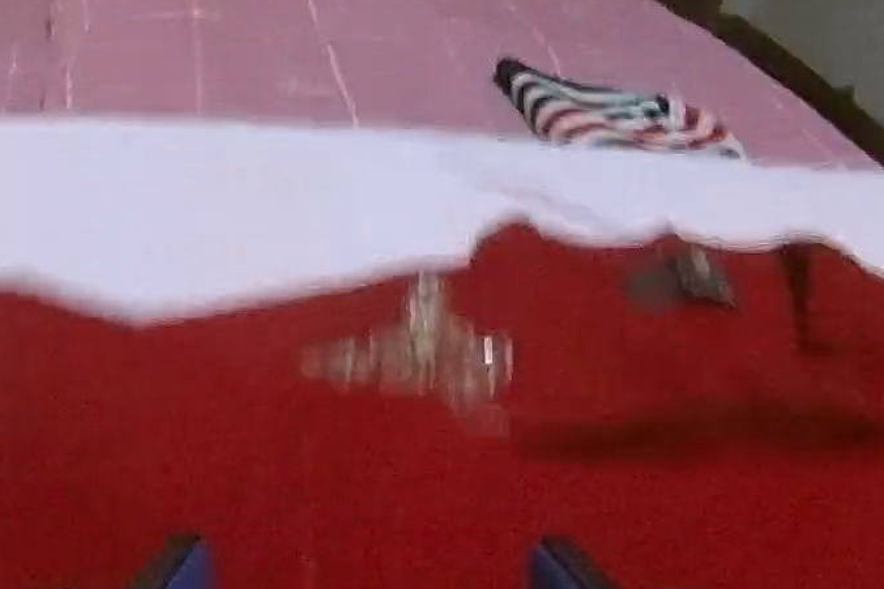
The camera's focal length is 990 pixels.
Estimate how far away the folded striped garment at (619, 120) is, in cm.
106.1
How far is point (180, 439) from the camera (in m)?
0.210
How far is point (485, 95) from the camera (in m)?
1.019
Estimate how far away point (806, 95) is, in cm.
294.3
